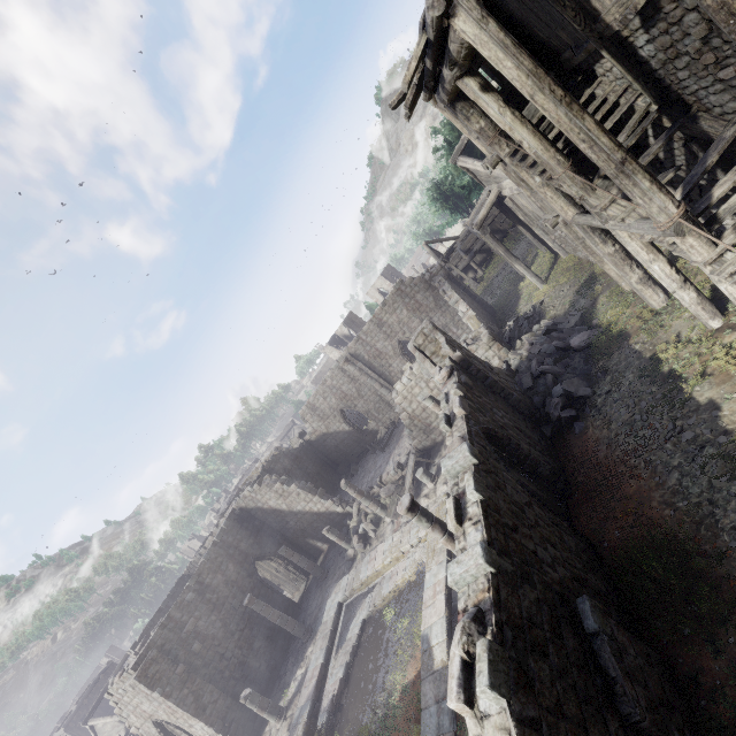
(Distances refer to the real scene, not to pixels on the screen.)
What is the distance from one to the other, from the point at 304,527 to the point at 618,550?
21341 millimetres

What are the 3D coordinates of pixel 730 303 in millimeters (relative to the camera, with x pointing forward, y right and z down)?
(9211, 9081, -1626)

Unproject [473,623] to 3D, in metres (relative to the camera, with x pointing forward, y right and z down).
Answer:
(4.77, 1.36, 3.32)

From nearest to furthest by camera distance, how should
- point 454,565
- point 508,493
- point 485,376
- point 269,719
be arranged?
1. point 454,565
2. point 508,493
3. point 485,376
4. point 269,719

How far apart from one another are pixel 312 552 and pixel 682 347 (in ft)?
80.8

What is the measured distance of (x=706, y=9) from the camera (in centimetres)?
534

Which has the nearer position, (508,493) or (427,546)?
(508,493)

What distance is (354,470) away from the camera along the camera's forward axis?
30.9m

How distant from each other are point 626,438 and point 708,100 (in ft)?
24.4

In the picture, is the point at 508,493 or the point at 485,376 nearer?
the point at 508,493

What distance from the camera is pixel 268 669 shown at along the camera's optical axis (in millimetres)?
20062

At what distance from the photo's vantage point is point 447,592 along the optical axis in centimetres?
1212

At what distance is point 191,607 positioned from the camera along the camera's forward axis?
20016mm

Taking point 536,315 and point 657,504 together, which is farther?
point 536,315

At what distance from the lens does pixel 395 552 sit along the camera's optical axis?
16.7 m

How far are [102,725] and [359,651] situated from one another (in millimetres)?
29089

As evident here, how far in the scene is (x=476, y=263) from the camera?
121ft

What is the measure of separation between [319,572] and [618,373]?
1984 cm

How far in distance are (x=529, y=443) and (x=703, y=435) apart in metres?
3.96

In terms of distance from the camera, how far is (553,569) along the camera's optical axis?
6.52 meters

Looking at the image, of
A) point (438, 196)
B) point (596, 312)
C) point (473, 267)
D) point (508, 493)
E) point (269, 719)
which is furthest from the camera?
point (438, 196)

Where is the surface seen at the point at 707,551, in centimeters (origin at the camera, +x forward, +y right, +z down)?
(660, 610, 329)

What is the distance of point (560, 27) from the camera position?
26.6 feet
